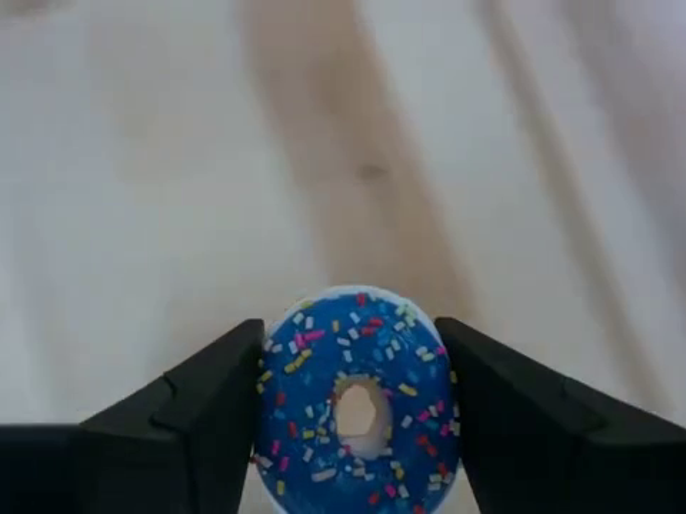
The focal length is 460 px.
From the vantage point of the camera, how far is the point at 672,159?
130 mm

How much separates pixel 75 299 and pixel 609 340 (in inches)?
5.68

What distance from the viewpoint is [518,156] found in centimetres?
12.9

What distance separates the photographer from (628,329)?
0.13m

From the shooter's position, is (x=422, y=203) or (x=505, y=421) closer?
(x=505, y=421)

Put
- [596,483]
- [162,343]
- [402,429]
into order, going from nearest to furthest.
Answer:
1. [596,483]
2. [402,429]
3. [162,343]

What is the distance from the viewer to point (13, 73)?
0.414ft

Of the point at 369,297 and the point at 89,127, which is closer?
the point at 369,297

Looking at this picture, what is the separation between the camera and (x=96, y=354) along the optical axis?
4.77 inches

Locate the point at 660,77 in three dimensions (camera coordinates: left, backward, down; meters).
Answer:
(-0.086, -0.132, -0.049)

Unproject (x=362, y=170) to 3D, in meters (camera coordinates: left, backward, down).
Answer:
(-0.005, -0.128, -0.024)

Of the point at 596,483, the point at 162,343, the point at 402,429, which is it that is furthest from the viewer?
the point at 162,343

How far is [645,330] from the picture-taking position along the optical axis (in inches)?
4.98

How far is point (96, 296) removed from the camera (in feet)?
0.40

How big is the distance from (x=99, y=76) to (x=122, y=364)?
82 millimetres

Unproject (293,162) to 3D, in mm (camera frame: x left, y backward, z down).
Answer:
(14, -127, -26)

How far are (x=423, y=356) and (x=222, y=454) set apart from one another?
0.04 meters

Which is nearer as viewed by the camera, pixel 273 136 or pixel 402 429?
pixel 402 429

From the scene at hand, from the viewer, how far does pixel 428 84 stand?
0.13m

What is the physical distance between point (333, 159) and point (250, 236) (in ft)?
0.10

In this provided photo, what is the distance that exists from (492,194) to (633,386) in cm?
6.2

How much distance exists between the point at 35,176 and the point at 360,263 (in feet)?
0.31

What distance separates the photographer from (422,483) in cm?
8.1
